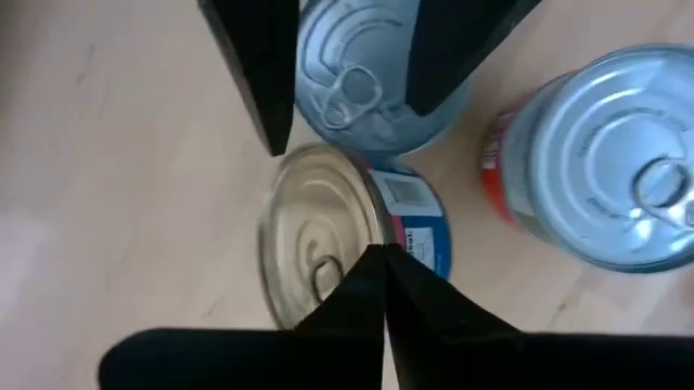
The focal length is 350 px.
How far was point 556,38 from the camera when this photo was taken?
0.19 metres

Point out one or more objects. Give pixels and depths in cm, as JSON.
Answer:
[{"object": "red-sided can", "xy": [613, 163], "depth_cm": 13.4}]

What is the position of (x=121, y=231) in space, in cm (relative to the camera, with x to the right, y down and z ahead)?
(-13.6, 2.0, 20.8)

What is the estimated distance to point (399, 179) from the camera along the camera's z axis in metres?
0.13

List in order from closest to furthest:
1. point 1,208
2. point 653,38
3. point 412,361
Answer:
point 412,361, point 653,38, point 1,208

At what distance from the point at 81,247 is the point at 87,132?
0.07 m

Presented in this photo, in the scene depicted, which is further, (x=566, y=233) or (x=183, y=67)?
(x=183, y=67)

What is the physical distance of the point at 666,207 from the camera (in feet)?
0.44

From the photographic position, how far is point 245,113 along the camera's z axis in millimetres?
198

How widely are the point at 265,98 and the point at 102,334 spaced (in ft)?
0.72

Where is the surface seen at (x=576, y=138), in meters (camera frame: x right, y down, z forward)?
(0.087, -0.023, 0.134)

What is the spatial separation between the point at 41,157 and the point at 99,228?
0.05 metres

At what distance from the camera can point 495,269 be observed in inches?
7.92

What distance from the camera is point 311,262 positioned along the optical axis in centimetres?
13.7

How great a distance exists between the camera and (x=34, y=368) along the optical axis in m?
0.22

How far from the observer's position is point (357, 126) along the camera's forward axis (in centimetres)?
16.8

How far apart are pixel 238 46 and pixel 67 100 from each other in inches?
7.87

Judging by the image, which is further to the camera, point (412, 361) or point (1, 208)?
point (1, 208)
